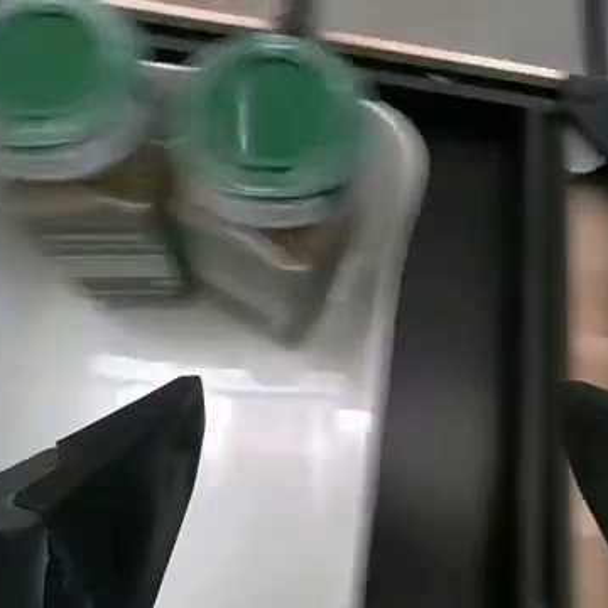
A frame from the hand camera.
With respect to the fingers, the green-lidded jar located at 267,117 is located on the left.
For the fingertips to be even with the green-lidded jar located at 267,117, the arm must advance 3.2 centimeters.
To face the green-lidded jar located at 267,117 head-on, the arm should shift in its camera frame up.
